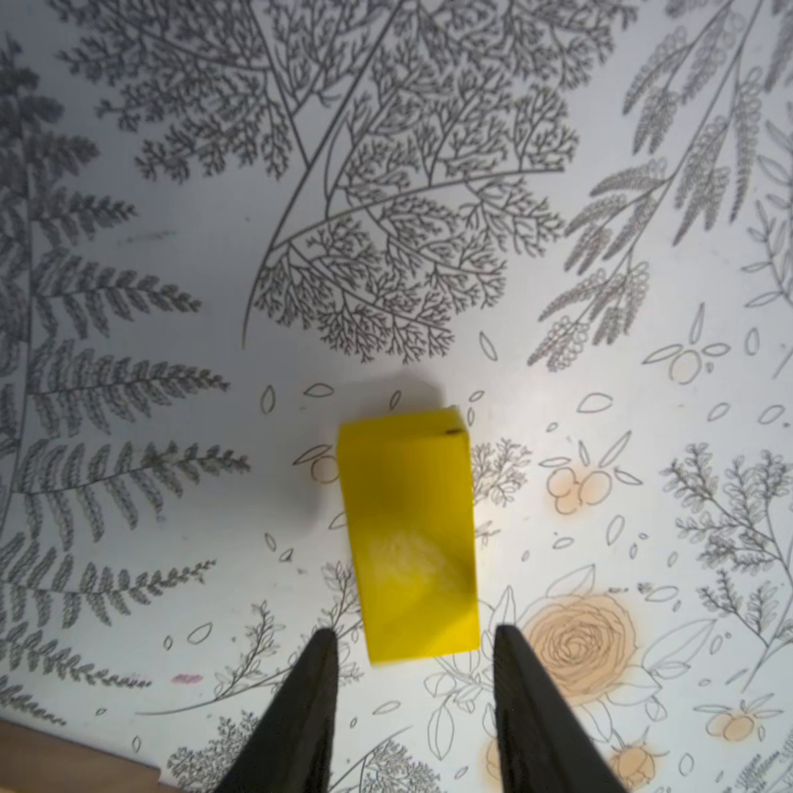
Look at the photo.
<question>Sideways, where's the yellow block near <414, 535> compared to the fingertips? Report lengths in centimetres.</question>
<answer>0.1 to the right</answer>
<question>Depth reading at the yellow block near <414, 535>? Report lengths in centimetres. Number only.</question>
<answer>9.7</answer>
